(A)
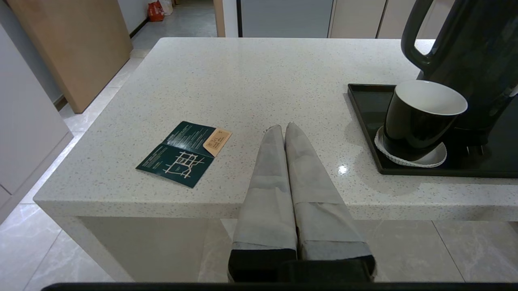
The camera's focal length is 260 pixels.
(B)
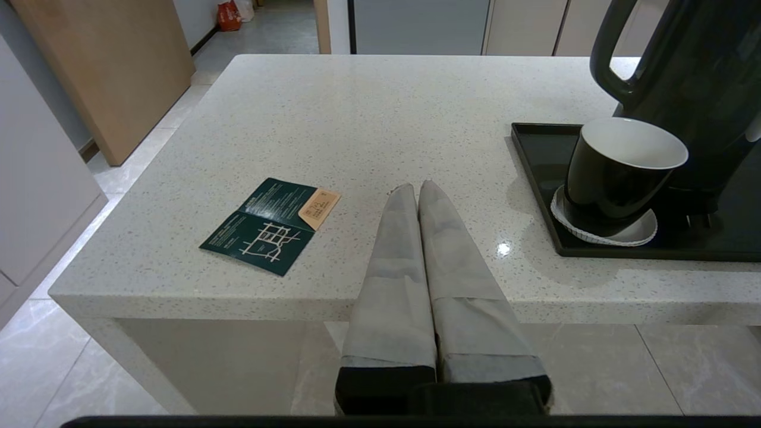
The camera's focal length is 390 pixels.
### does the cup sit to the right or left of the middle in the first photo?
right

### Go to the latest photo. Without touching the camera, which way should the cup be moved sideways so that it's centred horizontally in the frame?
left

